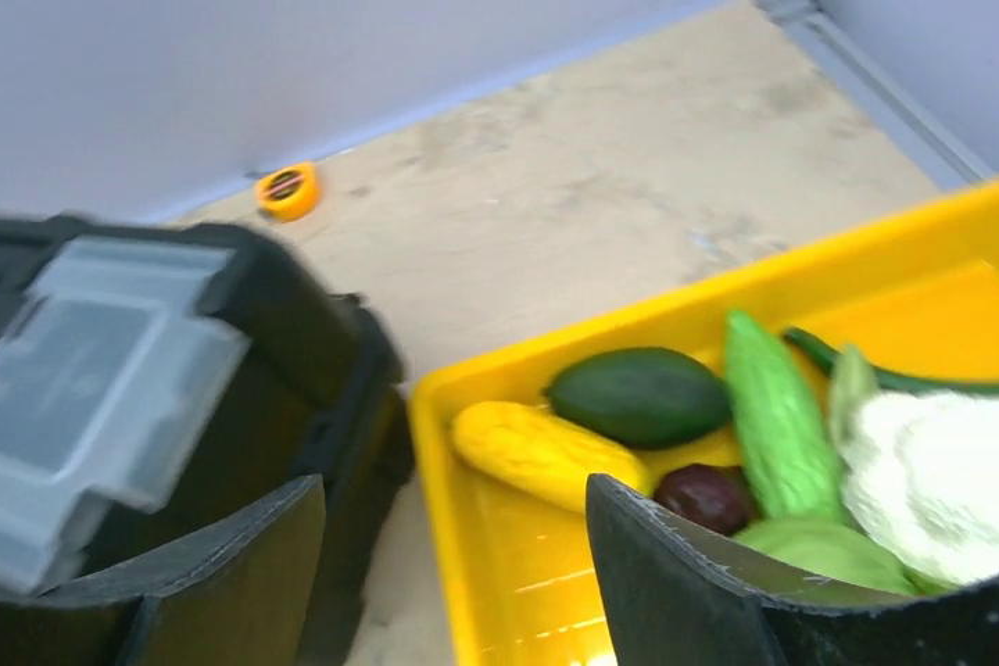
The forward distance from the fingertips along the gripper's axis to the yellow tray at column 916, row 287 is 20.4 cm.
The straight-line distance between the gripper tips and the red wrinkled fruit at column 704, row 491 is 20.3 cm.
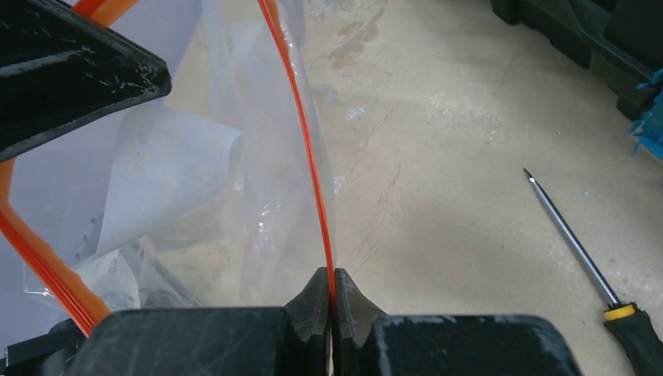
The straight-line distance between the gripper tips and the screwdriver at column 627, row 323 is 16.9 cm.
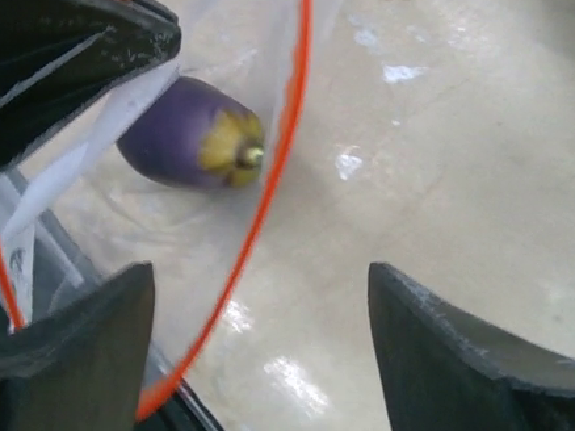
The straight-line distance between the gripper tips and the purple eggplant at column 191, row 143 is 17.5 cm.
